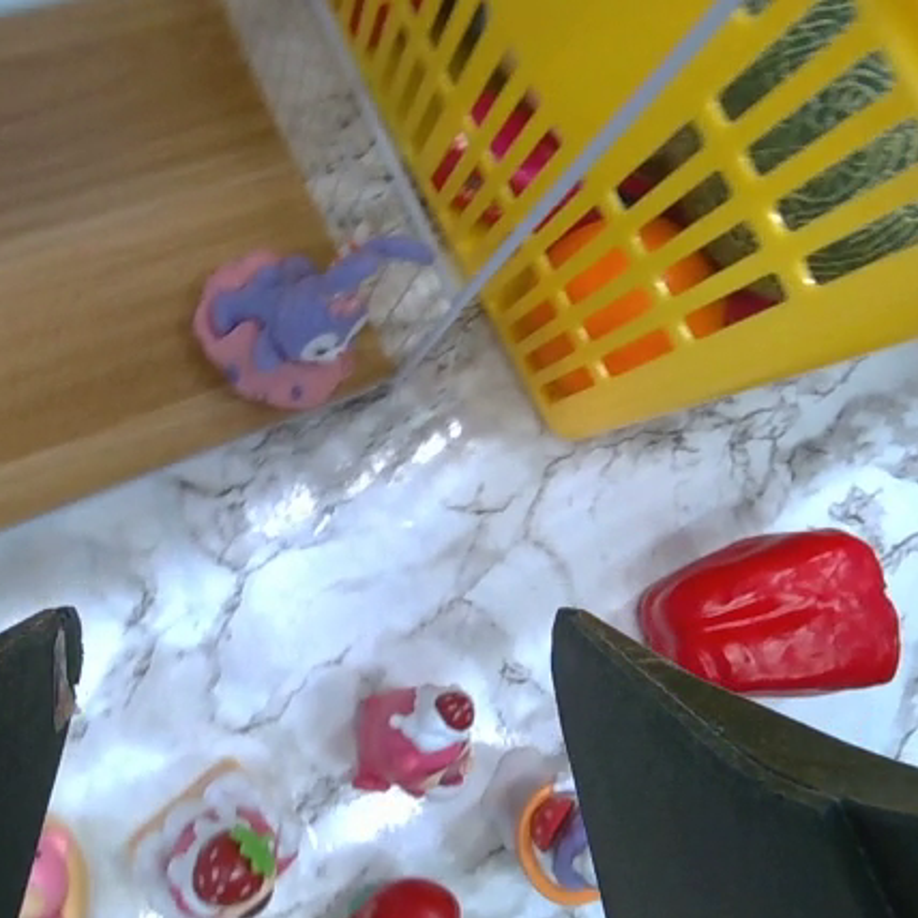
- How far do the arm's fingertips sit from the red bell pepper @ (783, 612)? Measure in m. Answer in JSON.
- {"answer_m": 0.241}
